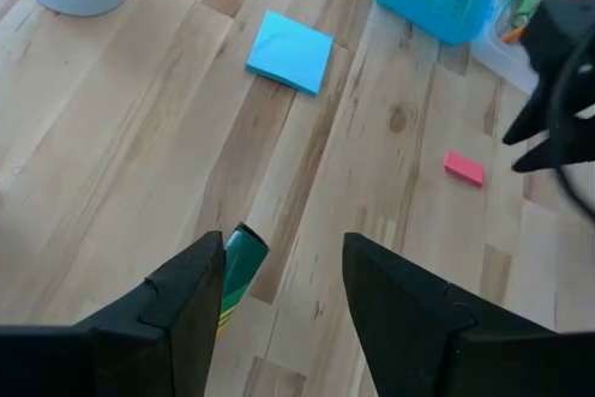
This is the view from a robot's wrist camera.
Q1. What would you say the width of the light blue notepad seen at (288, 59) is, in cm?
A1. 8 cm

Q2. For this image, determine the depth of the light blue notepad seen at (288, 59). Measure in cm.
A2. 39 cm.

